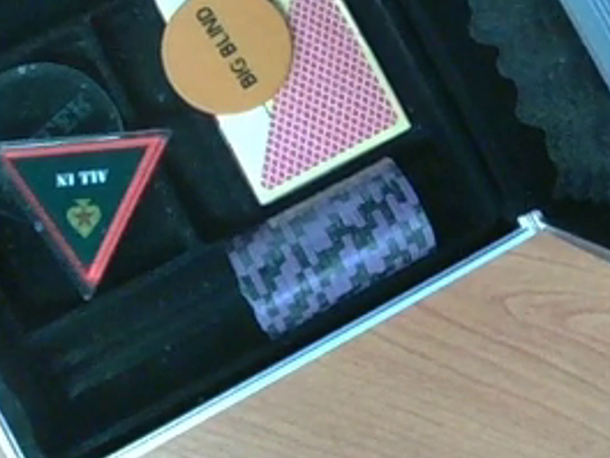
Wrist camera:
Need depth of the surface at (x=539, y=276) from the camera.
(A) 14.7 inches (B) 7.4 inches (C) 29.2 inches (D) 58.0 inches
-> A
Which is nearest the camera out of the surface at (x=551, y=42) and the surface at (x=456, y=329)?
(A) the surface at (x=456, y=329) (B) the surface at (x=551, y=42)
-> B
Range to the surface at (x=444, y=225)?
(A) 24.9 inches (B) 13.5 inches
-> B
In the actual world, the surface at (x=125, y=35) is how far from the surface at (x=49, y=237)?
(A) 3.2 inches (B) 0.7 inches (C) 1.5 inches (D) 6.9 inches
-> A
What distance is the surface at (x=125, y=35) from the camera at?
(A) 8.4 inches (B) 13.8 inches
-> B
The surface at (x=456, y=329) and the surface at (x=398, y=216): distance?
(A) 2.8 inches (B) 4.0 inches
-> A
